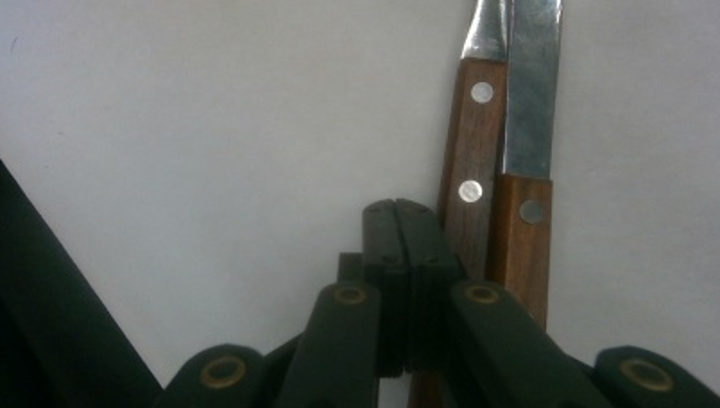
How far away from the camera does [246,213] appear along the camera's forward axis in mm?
118

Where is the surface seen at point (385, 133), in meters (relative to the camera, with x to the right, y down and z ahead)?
(0.008, -0.021, 0.116)

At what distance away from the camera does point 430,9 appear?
0.389 feet

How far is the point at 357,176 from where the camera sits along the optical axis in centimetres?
11.5

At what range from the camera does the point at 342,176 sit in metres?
0.116

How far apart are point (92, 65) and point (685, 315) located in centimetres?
19.4

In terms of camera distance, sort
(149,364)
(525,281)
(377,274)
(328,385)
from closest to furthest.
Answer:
(328,385) → (377,274) → (525,281) → (149,364)

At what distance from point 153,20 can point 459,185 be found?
0.379ft

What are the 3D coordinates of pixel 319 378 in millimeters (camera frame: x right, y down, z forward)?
(-5, 23, 51)

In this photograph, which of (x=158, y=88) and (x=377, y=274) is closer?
(x=377, y=274)

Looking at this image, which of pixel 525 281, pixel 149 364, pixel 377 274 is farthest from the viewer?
pixel 149 364

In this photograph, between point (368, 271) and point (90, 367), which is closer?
point (368, 271)

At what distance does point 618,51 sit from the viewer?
4.33 inches

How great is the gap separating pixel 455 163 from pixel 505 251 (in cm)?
2.6

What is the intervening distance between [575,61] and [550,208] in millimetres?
46

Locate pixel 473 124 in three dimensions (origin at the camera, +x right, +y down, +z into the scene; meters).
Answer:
(0.030, -0.021, 0.103)

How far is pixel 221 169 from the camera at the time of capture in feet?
0.397

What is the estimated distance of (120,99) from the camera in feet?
0.422

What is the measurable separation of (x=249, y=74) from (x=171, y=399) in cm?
10.0

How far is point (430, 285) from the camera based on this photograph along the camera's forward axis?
73mm

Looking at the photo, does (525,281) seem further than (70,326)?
No

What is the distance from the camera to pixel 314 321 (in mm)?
63

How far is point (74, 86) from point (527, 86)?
0.476ft
